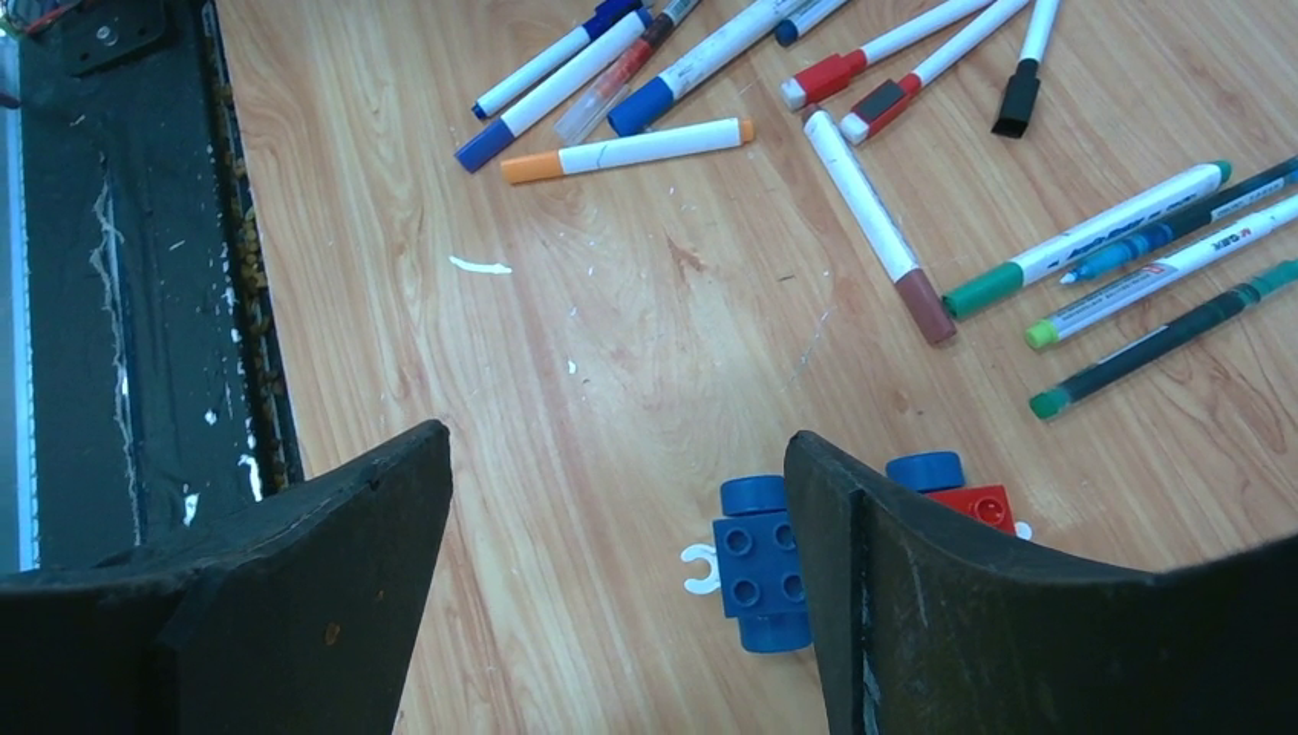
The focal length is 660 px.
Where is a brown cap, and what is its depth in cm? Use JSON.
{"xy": [923, 303], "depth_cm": 26.7}
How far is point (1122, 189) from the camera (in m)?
0.274
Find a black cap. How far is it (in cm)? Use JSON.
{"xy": [1017, 104], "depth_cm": 28.0}
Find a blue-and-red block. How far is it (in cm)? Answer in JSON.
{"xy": [761, 559], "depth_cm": 21.6}
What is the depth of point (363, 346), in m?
0.319
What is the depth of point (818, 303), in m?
0.285
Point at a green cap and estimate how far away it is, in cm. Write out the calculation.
Location: (983, 290)
Opposite edges: (947, 310), (1022, 270)
Span in pixels = sqrt((1022 - 947)^2 + (310 - 270)^2) = 85 px
Real span ≈ 3.3 cm
Distance = focal length * real span / span in pixels = 660 * 3.3 / 85 = 25.6 cm
